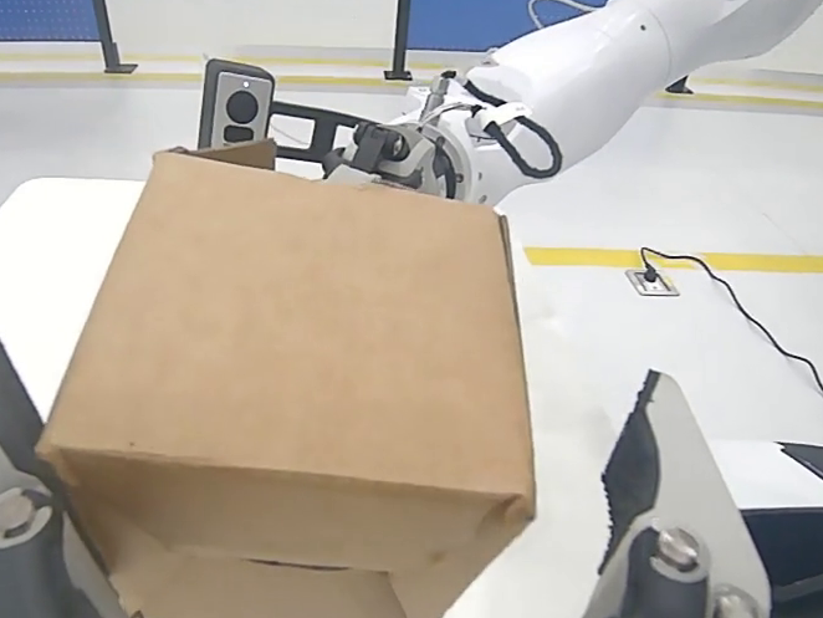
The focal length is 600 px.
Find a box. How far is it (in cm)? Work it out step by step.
Pixel: (307, 394)
Endpoints: (65, 372), (532, 446)
Size in pixels = sqrt((532 - 65)^2 + (446 - 372)^2) = 473 px
Real size ≈ 7.2 cm
Distance from the camera = focal length * real size / size in pixels = 600 * 7.2 / 473 = 9.1 cm
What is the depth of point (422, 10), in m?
2.843
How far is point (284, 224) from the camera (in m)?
0.117
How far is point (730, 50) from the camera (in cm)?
41.7
